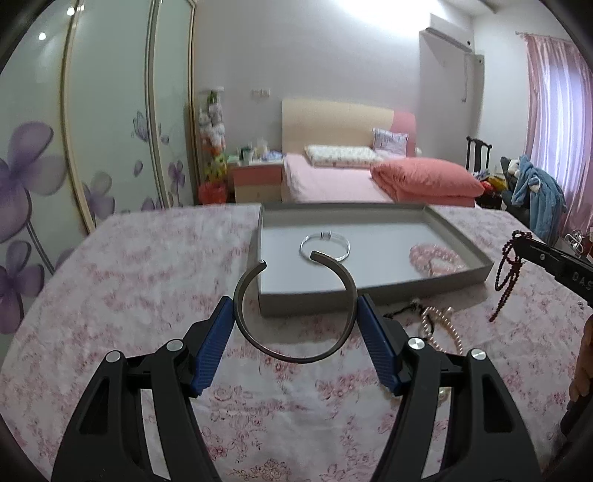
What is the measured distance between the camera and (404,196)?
4.090 feet

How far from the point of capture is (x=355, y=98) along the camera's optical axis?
1980 mm

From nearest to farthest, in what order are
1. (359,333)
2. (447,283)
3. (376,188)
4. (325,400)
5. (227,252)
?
(325,400), (359,333), (447,283), (227,252), (376,188)

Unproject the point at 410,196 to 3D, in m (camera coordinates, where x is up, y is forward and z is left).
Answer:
(0.264, 1.229, -0.682)

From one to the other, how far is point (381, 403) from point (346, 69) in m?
2.549

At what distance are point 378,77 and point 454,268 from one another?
97.15 inches

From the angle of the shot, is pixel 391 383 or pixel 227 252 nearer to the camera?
pixel 391 383

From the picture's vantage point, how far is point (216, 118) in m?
1.773

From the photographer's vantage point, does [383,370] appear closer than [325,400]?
Yes

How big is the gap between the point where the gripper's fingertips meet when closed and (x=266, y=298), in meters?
0.083

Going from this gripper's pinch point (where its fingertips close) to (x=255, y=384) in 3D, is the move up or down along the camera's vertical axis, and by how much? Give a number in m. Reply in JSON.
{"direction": "down", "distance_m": 0.084}

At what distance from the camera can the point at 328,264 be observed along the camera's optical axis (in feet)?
0.429

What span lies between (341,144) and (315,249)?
2.120 meters

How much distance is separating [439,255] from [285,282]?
0.244 metres

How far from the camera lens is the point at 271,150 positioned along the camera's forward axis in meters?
2.177

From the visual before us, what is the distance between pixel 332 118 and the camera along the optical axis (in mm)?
2017

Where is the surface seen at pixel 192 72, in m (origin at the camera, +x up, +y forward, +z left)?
(1.638, 1.602, 0.999)

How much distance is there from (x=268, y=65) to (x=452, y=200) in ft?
6.522

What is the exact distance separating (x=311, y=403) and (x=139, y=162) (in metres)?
1.458

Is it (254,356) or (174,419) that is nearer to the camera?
(174,419)

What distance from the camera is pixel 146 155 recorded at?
1156mm

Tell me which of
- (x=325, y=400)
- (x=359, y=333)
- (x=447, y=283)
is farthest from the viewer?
(x=447, y=283)

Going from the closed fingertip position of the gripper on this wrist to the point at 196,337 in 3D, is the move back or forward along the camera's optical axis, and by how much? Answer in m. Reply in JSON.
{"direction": "back", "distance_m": 0.051}

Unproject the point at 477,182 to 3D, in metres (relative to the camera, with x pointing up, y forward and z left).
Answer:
(0.397, 1.156, -1.238)

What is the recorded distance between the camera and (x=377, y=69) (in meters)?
1.812

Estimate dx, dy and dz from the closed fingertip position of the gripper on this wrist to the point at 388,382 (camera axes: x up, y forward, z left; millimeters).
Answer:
(-16, -65, -33)

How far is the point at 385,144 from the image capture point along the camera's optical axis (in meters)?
2.075
